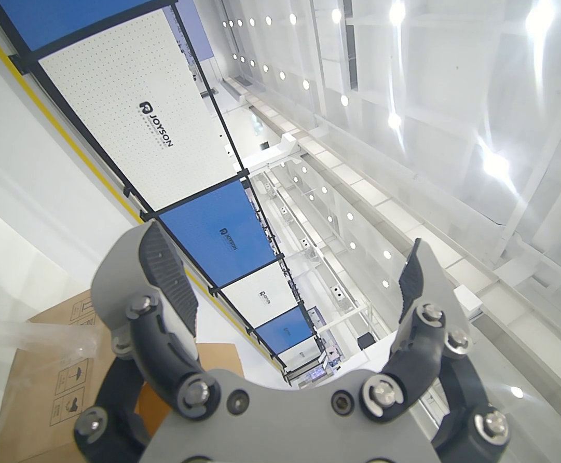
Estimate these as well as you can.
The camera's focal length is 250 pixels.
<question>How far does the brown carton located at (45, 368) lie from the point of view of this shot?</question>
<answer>Its depth is about 0.321 meters.</answer>
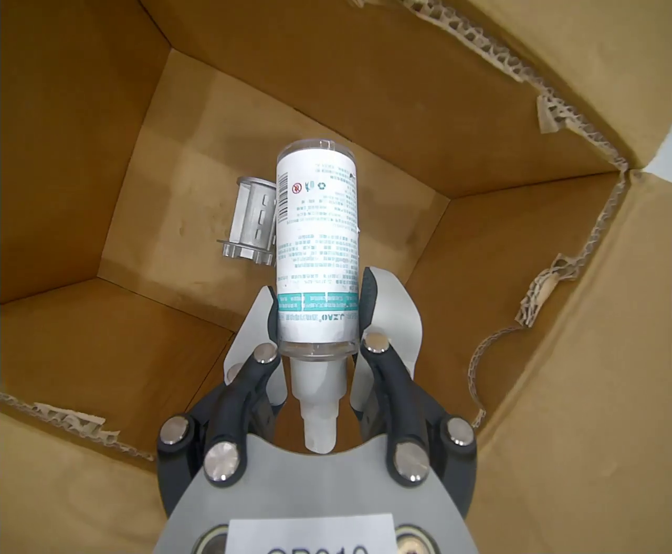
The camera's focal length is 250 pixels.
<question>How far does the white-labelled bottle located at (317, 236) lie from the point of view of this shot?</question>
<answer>Its depth is about 0.108 meters.</answer>
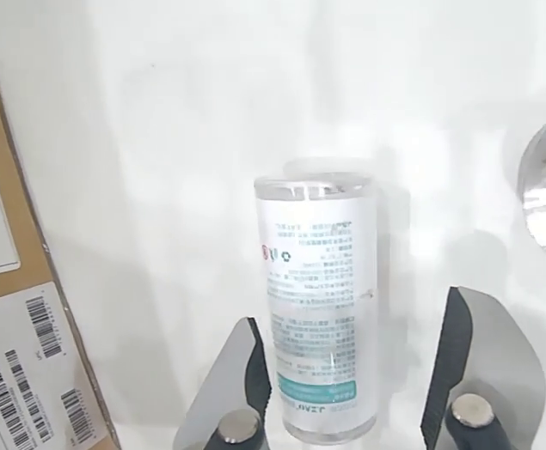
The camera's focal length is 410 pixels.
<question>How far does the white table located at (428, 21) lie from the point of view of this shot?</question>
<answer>Its depth is about 0.134 meters.</answer>
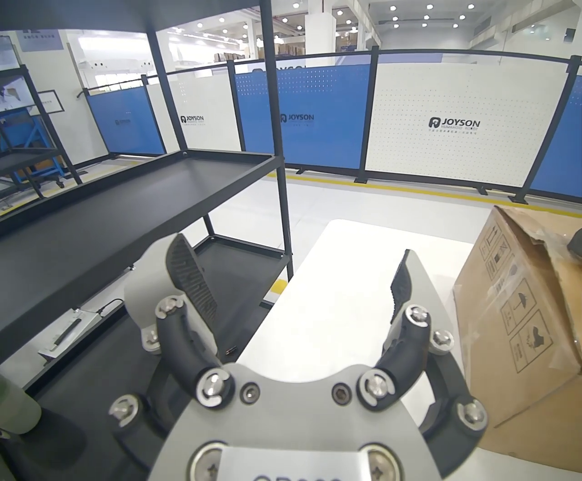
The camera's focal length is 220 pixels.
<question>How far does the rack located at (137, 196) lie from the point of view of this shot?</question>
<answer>Its depth is about 0.420 meters.</answer>
